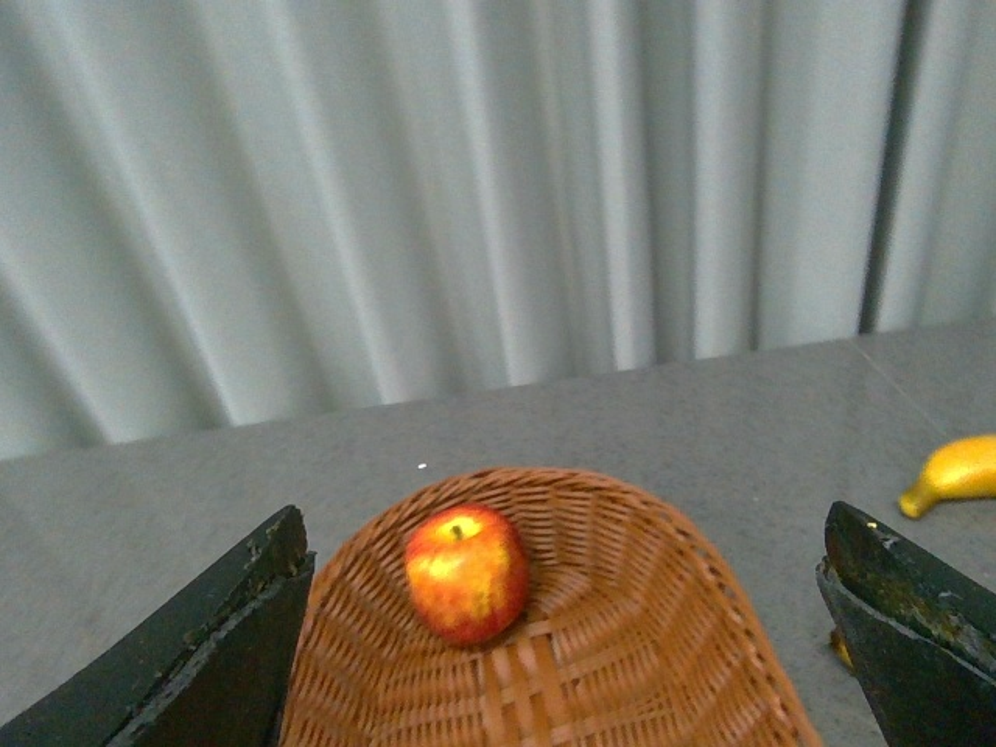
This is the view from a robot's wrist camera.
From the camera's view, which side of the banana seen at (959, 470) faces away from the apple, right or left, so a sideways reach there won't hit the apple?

right

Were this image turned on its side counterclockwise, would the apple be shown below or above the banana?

below

